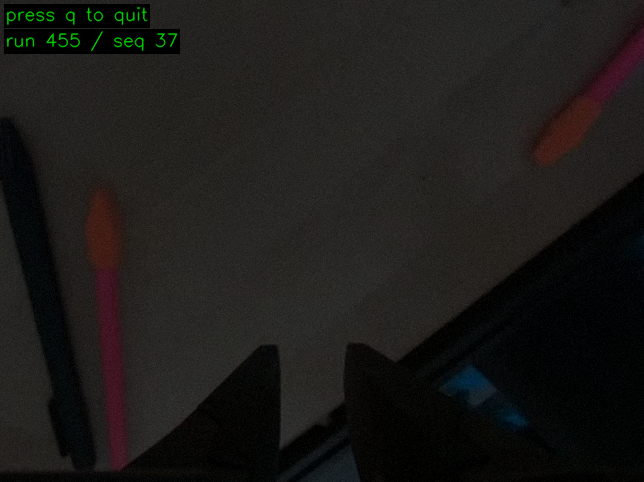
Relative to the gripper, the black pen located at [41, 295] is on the left.
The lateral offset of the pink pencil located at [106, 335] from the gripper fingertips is 6.7 centimeters left.
